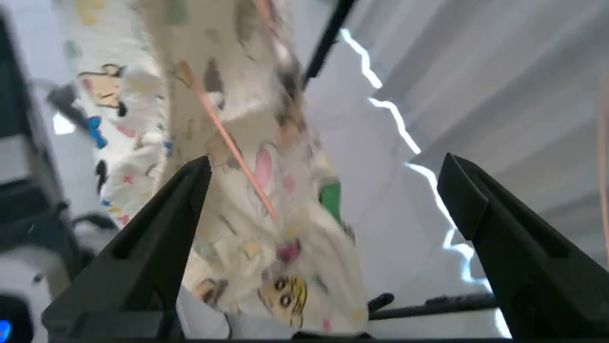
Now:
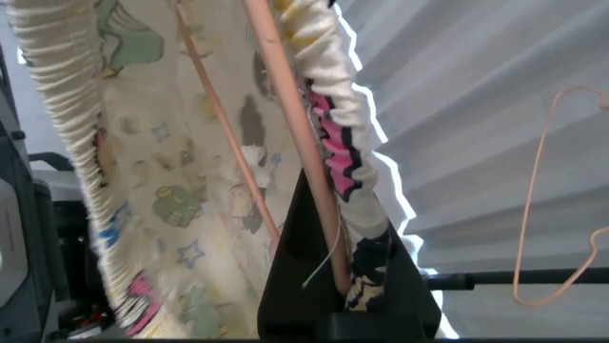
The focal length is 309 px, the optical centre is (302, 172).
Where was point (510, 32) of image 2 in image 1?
[532, 20]
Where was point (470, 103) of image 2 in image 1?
[502, 99]
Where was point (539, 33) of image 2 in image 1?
[565, 14]
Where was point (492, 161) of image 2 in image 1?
[540, 155]
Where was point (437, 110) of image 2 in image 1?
[467, 112]
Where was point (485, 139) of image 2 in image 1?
[527, 133]
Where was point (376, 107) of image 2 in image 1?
[403, 119]
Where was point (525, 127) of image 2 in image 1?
[571, 113]
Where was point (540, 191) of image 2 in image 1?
[606, 179]
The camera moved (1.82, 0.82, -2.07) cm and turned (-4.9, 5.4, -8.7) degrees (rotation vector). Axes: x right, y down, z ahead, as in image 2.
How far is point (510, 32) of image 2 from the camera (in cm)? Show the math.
Same point in image 1: (532, 20)
Lens distortion: small
Without the rotation = (532, 20) rotated by (4.9, -5.4, 8.7) degrees = (519, 32)
Disparity in x = 519 − 510 = 9 px, too small to triangulate
Estimated depth ≈ 108.0 cm
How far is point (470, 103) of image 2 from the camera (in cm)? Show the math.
Same point in image 1: (502, 99)
Lens distortion: small
Without the rotation = (502, 99) rotated by (4.9, -5.4, 8.7) degrees = (477, 104)
Disparity in x = 477 − 470 = 7 px, too small to triangulate
Estimated depth ≈ 122.7 cm
